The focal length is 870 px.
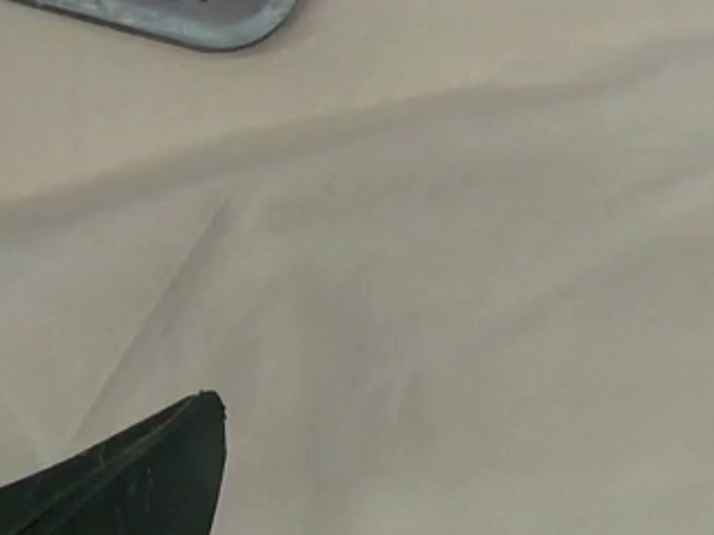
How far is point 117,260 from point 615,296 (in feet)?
0.647

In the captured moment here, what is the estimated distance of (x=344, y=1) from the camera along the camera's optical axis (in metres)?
0.320

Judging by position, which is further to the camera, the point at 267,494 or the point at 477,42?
the point at 267,494

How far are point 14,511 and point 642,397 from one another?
0.290m

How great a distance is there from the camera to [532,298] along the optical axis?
33.9cm

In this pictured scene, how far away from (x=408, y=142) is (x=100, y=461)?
0.235 m

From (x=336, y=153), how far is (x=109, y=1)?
95 mm

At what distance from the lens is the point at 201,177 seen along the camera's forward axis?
1.132 feet

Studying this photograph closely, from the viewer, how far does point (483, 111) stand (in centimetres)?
32.4

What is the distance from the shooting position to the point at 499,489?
0.361 meters

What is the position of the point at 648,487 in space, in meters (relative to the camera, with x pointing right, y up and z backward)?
(0.124, -0.093, -0.351)

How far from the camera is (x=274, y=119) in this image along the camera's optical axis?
336 millimetres

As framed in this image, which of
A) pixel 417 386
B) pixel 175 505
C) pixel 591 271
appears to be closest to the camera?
pixel 175 505

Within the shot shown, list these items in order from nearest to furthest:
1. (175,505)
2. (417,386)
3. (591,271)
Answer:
(175,505)
(591,271)
(417,386)

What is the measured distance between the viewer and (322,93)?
33.1 centimetres

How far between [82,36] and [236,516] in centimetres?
20.2

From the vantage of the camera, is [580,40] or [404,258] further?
[404,258]

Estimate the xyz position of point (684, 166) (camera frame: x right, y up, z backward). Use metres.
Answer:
(0.124, 0.039, -0.318)

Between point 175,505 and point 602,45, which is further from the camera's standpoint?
point 602,45

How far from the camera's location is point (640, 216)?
325 millimetres

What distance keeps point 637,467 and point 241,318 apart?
0.576 ft

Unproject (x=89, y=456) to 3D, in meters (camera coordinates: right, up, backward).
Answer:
(-0.034, -0.024, -0.116)

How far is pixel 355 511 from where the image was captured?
1.221ft
